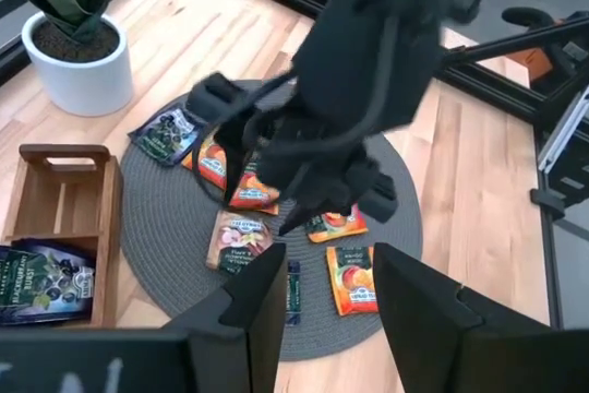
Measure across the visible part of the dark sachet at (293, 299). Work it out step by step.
Real size ≈ 6.6 cm
Edges: (293, 261), (293, 325)
Size in the image = 325 - 261 = 64 px
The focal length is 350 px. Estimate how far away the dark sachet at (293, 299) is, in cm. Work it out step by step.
Depth = focal length * real size / size in the image = 350 * 6.6 / 64 = 36.1 cm
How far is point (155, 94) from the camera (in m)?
0.45
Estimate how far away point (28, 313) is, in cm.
26.9
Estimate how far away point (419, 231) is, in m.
0.46
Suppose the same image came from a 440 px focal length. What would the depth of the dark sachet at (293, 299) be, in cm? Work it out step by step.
Depth = focal length * real size / size in the image = 440 * 6.6 / 64 = 45.4 cm
